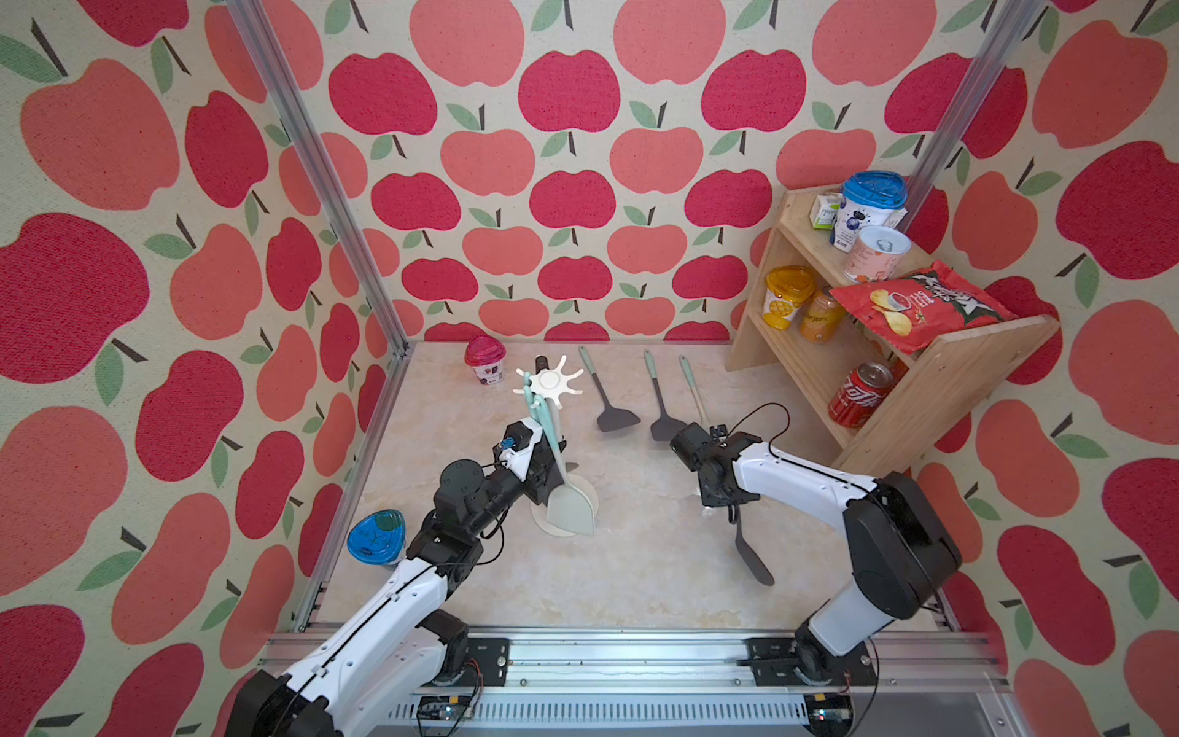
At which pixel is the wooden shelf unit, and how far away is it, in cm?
(791, 326), 96.3 cm
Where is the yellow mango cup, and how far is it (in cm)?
(788, 286), 90.9 cm
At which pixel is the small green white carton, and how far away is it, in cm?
(826, 206), 79.5 cm
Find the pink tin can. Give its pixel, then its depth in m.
(874, 254), 0.681 m
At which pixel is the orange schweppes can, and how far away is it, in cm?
(821, 318), 88.4 cm
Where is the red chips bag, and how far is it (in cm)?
(906, 314), 63.4 cm
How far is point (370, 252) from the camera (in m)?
1.06
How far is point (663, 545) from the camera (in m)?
0.89
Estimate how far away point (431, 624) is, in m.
0.66
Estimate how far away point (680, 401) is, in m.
1.11
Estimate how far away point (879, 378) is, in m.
0.73
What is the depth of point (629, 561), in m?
0.87
